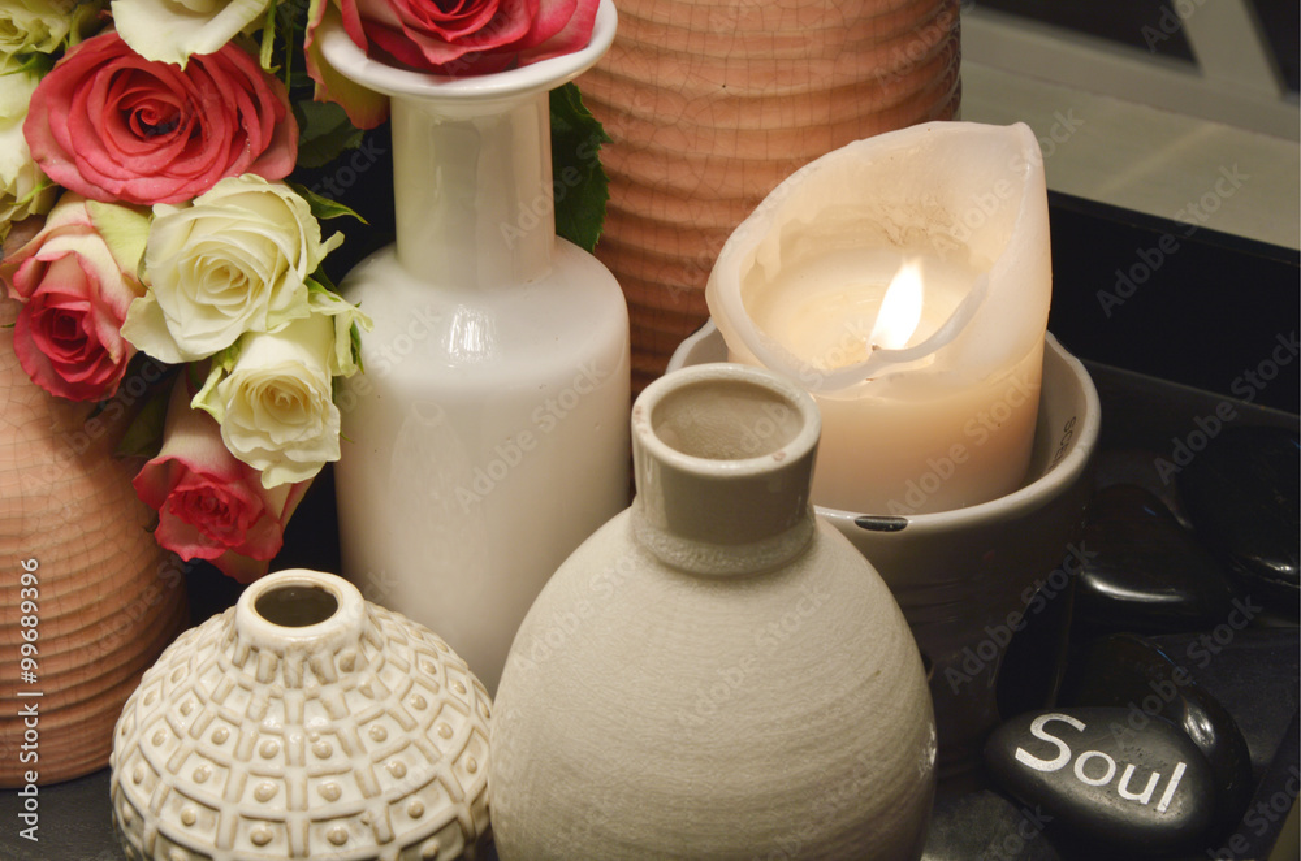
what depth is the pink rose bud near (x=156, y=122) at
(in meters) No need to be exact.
0.46 m.
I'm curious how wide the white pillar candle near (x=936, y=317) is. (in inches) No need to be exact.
3 in.
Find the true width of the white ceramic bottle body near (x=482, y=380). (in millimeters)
59 mm.
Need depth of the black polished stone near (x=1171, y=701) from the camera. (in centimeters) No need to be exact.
49 cm.
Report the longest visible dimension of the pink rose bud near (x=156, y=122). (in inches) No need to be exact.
2 in.
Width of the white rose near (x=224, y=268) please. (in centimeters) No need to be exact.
5 cm.
